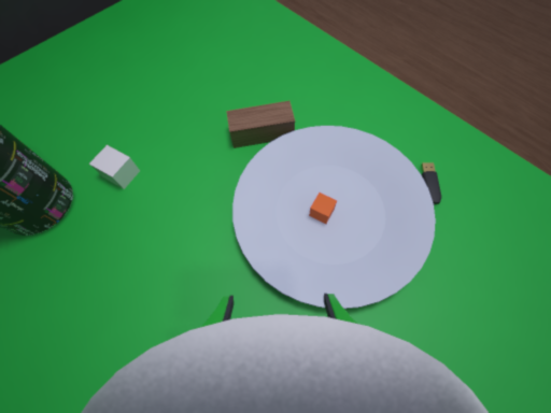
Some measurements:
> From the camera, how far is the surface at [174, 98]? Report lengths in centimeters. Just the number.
40.8
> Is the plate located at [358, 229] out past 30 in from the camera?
No
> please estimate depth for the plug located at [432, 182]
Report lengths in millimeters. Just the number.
334
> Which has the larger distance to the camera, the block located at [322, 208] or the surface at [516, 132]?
surface at [516, 132]
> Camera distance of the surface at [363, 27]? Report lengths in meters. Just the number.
1.584
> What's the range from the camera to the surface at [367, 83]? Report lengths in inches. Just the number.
16.1
